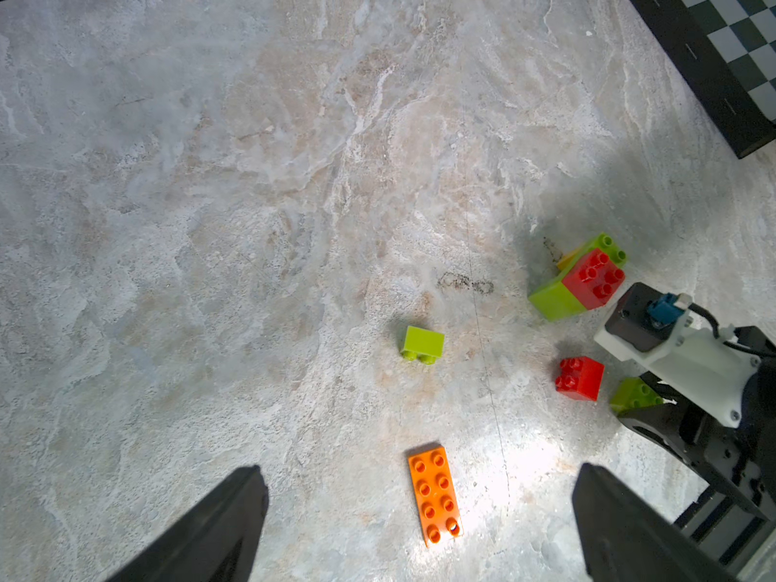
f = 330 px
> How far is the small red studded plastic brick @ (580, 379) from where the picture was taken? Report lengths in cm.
Close to 28.2 centimetres.
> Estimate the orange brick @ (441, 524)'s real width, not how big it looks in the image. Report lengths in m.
0.032 metres wide.
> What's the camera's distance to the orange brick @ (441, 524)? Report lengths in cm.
Depth: 26.1 centimetres.
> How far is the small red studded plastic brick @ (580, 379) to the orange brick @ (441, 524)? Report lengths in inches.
It's about 6.4 inches.
